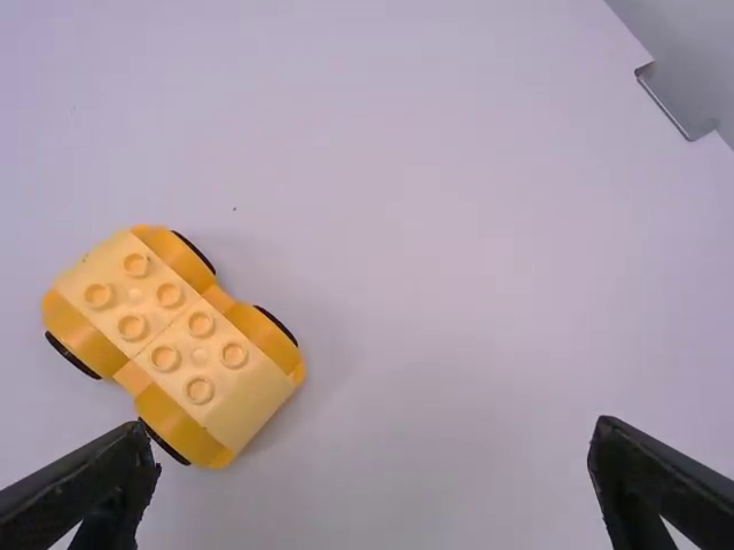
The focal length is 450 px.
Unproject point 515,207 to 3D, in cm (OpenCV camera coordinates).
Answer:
(8.3, -4.1, 25.3)

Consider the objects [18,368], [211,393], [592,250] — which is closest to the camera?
[211,393]

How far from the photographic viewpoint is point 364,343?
0.686 feet

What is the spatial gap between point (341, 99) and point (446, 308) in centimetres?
13.1

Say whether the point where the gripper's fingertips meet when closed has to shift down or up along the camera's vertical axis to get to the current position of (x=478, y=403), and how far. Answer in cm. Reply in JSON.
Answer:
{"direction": "down", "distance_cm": 2.3}

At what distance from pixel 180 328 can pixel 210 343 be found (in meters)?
0.01

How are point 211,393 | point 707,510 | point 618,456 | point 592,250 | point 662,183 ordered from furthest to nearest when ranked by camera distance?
point 662,183
point 592,250
point 211,393
point 618,456
point 707,510

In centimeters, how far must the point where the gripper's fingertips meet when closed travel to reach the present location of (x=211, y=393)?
7.8

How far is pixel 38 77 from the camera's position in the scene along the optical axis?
0.717 ft

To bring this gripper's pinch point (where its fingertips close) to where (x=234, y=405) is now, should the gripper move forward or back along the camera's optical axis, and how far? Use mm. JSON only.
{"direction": "forward", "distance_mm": 61}

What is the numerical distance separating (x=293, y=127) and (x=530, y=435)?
19.6cm

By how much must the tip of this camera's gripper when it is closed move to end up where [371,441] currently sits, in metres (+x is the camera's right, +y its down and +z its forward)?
(0.000, 0.035, 0.101)

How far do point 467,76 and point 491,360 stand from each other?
6.96 inches

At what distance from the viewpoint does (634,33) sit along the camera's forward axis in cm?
35.2

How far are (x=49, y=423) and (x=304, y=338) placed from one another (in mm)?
104

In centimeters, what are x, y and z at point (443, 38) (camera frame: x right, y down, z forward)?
(4.8, -15.5, 28.5)

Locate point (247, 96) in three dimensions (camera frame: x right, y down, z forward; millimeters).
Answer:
(-65, -99, 240)

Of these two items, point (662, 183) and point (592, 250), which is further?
point (662, 183)

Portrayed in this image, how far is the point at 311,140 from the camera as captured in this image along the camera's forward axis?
0.24 m

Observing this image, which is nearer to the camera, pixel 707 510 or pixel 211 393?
pixel 707 510

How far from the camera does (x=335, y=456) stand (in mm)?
190

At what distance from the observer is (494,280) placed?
0.771ft

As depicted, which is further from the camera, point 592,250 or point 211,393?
point 592,250

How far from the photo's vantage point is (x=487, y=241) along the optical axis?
0.24 m

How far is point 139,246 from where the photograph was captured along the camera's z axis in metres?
0.16

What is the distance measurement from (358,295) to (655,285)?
0.17 m

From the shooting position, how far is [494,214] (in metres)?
0.25
